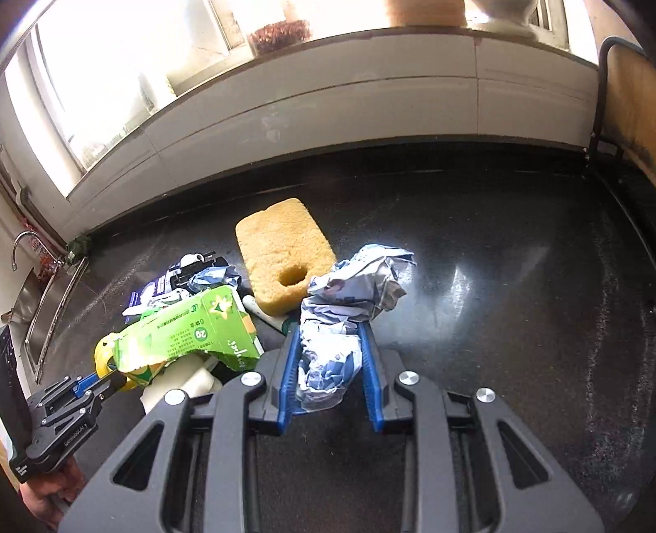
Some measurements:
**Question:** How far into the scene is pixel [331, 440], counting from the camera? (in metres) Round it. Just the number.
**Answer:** 0.13

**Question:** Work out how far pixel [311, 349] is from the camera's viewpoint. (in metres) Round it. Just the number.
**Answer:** 0.10

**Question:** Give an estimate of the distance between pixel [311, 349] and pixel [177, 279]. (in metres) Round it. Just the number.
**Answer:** 0.19

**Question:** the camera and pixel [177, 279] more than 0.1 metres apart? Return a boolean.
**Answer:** true

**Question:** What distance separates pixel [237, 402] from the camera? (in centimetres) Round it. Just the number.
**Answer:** 7

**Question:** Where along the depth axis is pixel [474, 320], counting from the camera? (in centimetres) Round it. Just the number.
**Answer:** 16

